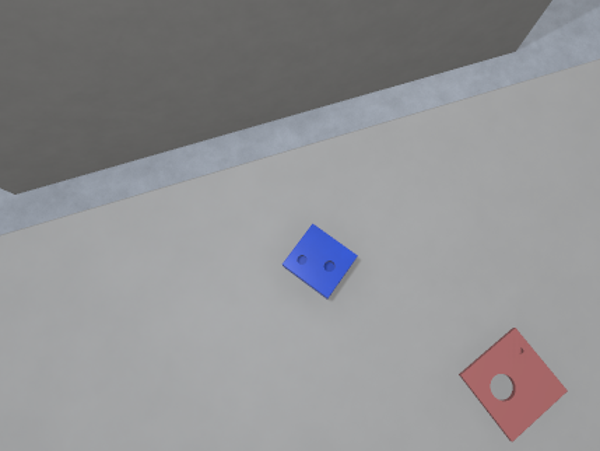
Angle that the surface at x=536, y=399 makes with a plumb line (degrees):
90
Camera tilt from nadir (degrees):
13
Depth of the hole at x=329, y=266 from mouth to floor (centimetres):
1.3
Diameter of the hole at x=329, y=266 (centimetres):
1.3
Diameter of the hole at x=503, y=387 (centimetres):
2.9
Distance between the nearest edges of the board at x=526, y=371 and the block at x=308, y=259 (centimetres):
17.2
